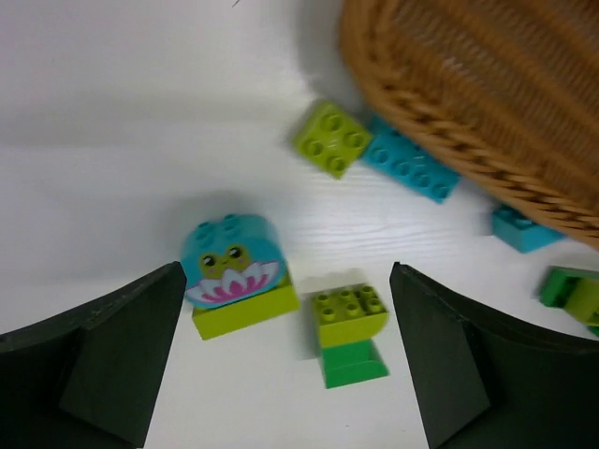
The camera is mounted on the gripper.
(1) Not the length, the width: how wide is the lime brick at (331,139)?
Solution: 3.4 centimetres
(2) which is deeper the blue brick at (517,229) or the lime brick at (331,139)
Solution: the blue brick
